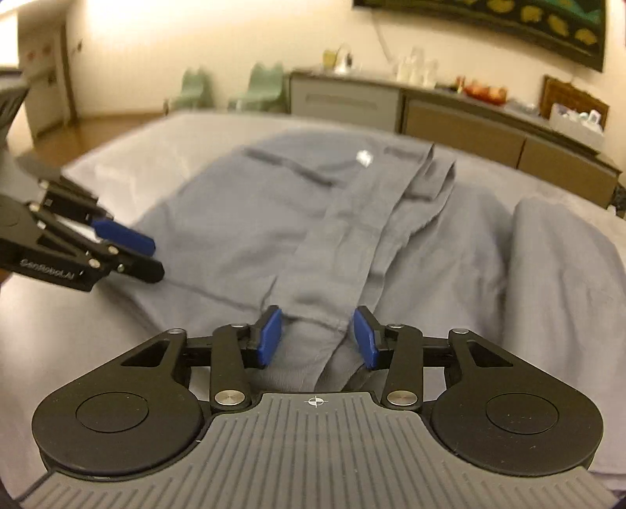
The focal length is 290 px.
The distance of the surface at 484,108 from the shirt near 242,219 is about 1268 millimetres.
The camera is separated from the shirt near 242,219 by 224 millimetres.
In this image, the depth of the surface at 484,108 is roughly 1016 millimetres.
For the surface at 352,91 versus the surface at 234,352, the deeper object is the surface at 352,91.
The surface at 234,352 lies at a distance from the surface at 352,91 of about 1477 millimetres.
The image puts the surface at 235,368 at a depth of 69 millimetres.
